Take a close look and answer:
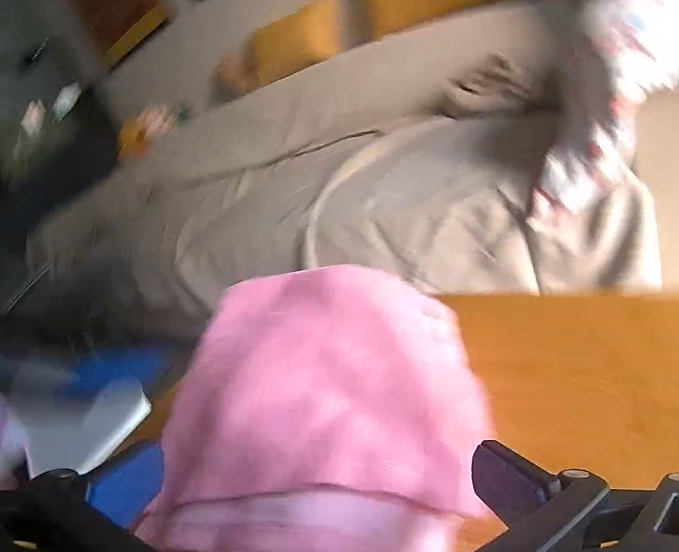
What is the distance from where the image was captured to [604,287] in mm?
671

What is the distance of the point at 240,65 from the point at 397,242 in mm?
1348

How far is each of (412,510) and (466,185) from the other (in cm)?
72.1

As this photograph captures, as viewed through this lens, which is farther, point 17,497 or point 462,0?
point 462,0

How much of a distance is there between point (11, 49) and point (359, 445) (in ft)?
12.35

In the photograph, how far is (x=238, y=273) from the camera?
3.836 ft

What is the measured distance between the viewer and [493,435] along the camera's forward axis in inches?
8.57

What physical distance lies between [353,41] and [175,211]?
853mm

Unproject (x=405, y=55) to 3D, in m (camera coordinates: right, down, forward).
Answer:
(0.197, -0.656, 1.319)

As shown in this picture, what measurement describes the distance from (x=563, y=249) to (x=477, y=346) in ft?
1.59

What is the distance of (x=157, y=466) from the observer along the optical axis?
0.379 feet

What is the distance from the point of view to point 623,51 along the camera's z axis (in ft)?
1.55

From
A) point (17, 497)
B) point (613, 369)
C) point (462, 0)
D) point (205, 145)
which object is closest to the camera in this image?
point (17, 497)

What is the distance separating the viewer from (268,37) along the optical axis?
1681mm

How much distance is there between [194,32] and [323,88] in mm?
862

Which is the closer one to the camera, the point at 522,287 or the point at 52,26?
the point at 522,287

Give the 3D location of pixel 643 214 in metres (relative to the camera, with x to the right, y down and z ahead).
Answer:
(0.430, -0.099, 0.586)

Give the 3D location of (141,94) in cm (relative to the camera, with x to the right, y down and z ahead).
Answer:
(-103.3, -99.5, 229.8)

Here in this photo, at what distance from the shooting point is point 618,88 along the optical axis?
490mm

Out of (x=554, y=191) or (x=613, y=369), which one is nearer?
(x=613, y=369)

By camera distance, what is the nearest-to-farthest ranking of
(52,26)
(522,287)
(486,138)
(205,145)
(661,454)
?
1. (661,454)
2. (522,287)
3. (486,138)
4. (205,145)
5. (52,26)

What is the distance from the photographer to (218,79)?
6.543 ft

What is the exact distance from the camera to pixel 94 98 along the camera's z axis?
2.46 metres
